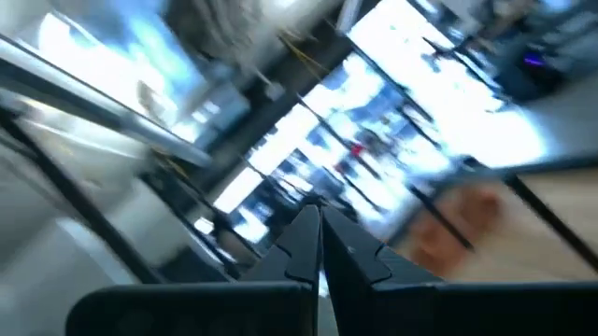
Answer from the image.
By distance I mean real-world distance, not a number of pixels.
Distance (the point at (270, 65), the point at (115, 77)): 7 ft.
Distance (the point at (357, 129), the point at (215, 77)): 6 ft.
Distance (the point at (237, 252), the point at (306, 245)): 10 ft.
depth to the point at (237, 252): 10 ft.
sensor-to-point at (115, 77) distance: 9 ft.
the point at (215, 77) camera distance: 12 ft.
